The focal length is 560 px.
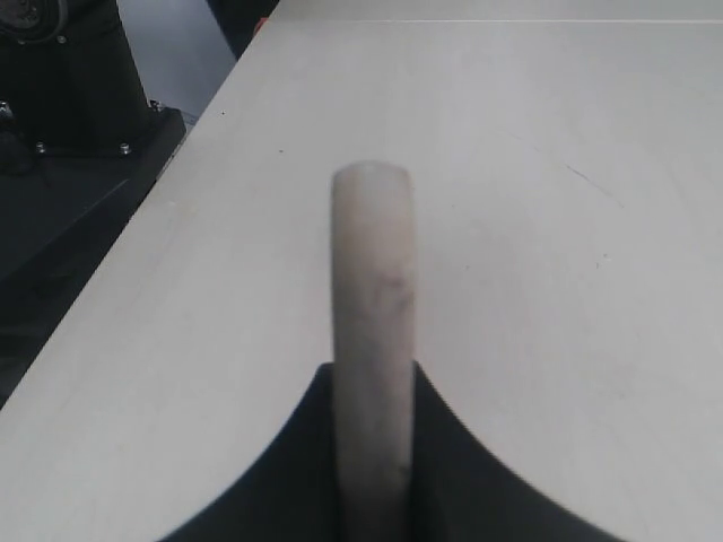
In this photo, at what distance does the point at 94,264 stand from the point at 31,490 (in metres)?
0.18

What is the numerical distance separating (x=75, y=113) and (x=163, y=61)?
99.2 cm

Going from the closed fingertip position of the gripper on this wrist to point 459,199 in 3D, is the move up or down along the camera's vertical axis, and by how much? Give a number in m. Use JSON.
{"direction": "up", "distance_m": 0.073}

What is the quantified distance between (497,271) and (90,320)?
0.864 feet

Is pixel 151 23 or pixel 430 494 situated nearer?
pixel 430 494

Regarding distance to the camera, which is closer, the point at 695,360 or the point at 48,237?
the point at 695,360

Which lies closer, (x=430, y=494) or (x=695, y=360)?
(x=430, y=494)

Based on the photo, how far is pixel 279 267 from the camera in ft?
1.26

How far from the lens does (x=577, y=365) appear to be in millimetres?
314

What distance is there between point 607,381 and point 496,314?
71 millimetres

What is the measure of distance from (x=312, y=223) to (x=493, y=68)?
0.34 meters

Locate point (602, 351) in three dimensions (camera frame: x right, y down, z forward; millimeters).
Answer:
(139, 58, 320)

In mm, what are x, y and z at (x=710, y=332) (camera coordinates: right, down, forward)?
(205, 49, 329)

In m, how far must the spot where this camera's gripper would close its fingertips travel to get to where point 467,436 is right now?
0.04

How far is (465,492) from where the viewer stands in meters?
0.07

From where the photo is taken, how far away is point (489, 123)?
533mm

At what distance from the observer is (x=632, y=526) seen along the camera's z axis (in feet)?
0.81

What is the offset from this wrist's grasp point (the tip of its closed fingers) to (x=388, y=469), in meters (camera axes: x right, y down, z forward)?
(0.003, -0.002, -0.040)

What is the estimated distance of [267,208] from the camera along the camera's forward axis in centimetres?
43.8

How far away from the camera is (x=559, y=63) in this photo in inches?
25.03

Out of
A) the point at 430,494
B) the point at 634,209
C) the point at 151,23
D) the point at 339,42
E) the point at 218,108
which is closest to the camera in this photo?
the point at 430,494

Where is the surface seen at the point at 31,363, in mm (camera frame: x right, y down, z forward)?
(-193, 67, 330)

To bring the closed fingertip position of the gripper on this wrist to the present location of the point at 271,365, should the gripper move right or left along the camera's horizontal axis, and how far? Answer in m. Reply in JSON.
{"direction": "left", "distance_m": 0.052}

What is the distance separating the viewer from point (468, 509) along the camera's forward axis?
6.7 centimetres

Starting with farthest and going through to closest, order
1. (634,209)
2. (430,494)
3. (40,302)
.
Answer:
(634,209), (40,302), (430,494)

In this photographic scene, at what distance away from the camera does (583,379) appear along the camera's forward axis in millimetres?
306

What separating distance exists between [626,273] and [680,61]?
15.39 inches
